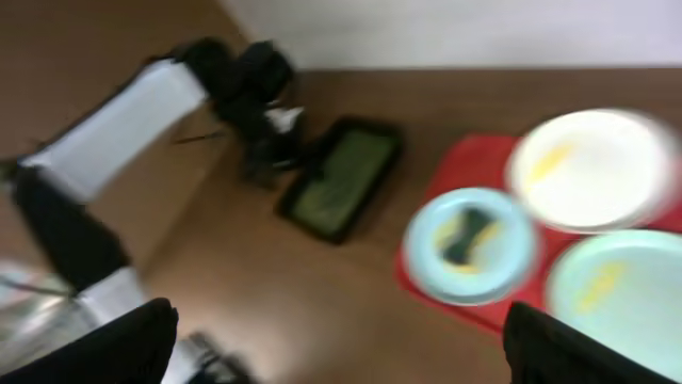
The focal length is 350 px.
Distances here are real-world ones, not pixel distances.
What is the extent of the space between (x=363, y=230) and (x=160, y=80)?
1.345ft

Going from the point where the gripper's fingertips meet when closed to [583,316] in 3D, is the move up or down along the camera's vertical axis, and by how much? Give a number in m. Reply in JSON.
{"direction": "down", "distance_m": 0.116}

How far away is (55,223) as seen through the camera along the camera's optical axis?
323 millimetres

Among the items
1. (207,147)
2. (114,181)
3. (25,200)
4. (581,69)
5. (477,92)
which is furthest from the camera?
(207,147)

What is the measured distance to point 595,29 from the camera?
0.522 m

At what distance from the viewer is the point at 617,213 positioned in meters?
0.444

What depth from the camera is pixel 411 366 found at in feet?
1.578

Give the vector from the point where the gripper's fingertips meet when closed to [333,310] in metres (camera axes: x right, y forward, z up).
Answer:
(-0.008, 0.494, -0.170)

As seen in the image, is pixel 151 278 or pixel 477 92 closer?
pixel 477 92

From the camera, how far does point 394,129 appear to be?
2.370 feet

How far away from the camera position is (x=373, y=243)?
61.9cm

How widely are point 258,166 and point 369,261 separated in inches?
9.78

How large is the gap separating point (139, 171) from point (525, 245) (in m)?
0.934

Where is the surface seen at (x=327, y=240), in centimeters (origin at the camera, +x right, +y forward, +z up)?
(-2.0, 67.1, -9.6)

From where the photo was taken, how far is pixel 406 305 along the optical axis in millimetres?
529

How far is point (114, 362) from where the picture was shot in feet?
0.233

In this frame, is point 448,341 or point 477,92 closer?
point 448,341

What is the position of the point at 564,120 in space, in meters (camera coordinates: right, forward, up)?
(0.335, 0.508, 0.105)

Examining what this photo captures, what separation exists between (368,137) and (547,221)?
39.7 centimetres

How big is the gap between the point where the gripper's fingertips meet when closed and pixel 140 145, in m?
0.367

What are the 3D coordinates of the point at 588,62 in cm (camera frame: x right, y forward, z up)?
(42.0, 57.3, 21.4)

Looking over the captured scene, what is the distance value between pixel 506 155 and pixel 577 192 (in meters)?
0.121

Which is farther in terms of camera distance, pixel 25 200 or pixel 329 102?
pixel 329 102

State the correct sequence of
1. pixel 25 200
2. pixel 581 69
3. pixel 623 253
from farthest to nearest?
pixel 581 69 → pixel 623 253 → pixel 25 200

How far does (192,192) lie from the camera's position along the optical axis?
40.90 inches

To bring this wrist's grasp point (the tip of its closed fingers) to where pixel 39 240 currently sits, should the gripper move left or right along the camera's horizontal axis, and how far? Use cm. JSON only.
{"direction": "left", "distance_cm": 27.5}

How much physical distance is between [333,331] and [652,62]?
649 mm
